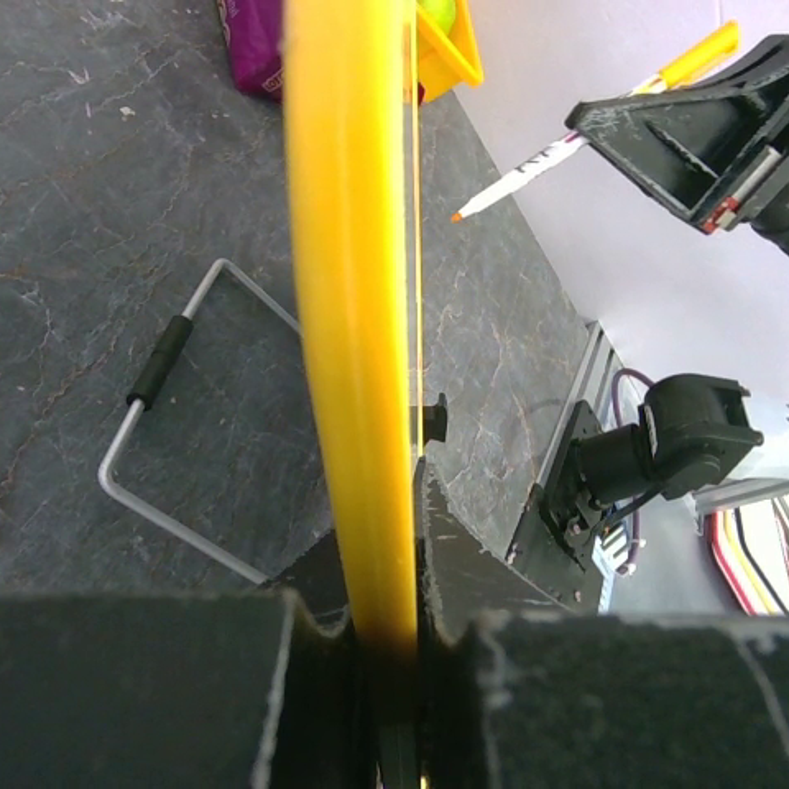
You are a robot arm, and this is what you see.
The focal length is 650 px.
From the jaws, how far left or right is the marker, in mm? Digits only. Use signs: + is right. +162
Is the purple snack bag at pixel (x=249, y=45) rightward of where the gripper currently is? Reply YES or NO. NO
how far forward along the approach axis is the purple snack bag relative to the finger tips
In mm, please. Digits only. 334
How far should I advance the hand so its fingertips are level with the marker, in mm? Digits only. 260
